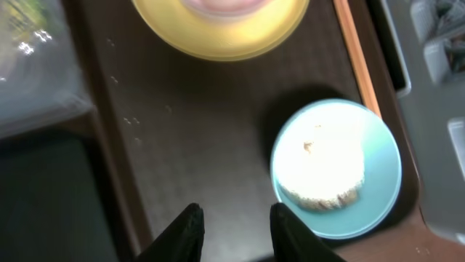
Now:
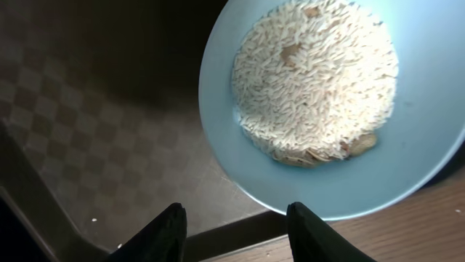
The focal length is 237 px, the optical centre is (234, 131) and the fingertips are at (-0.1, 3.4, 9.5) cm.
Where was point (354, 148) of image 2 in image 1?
[346, 201]
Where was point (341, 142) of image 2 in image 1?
[338, 197]
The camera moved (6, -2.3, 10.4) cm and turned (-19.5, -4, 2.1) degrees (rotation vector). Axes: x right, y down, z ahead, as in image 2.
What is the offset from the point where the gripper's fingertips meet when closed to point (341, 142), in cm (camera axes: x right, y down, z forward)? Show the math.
In image 1: (338, 197)
Lens distortion: small, but the shift is too small to rely on once the turn is undone
Depth: about 14.5 cm
Right of the camera = (x - centre x) * depth / focal length = (341 - 234) * 14.5 / 237 = 6.5 cm
Down from the camera = (y - centre y) * depth / focal length = (142 - 131) * 14.5 / 237 = 0.7 cm
Offset = (right, down, depth) - fingertips = (6.5, 0.7, 14.5) - (-0.1, 3.4, 9.5) = (6.6, -2.7, 5.0) cm
Between the fingers? no
